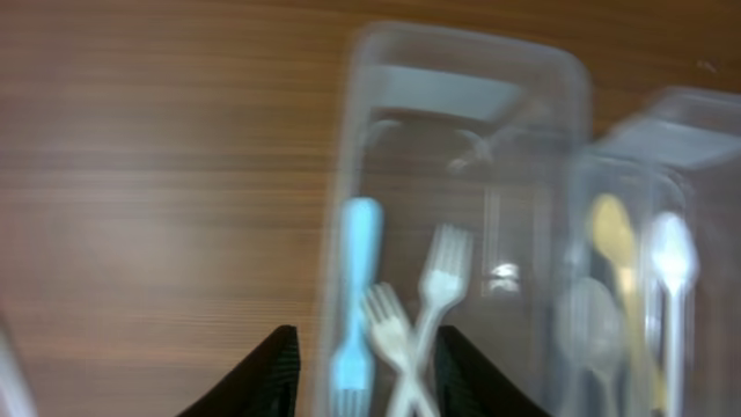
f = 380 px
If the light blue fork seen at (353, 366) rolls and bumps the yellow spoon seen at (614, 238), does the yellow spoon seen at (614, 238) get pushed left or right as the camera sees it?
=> right
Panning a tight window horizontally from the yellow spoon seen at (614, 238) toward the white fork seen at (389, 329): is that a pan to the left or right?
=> left
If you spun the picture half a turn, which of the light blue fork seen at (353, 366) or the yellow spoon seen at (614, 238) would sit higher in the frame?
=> the light blue fork
